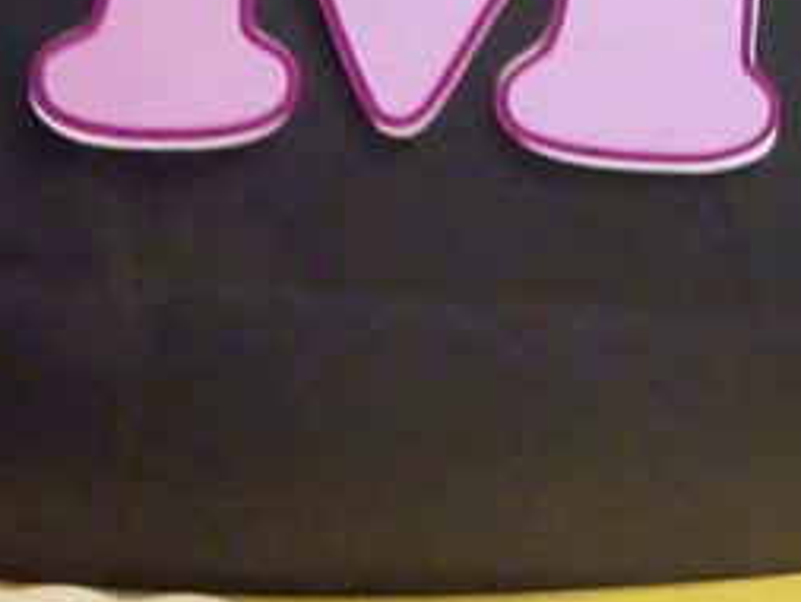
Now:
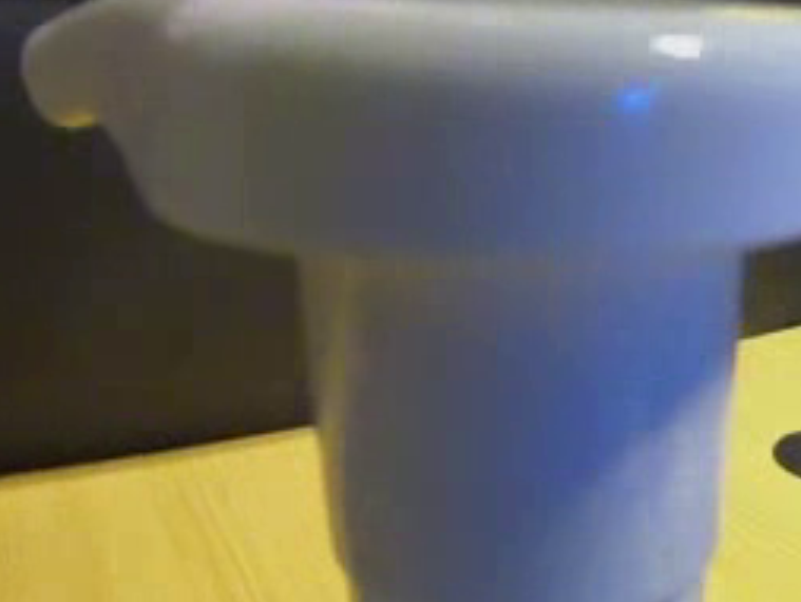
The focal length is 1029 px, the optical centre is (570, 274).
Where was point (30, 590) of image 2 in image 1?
out of view
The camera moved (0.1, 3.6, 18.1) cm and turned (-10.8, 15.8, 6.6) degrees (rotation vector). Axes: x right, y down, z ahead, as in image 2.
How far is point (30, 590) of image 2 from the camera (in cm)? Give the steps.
In image 1: out of view, so can't triangulate
Estimated depth: about 36.2 cm
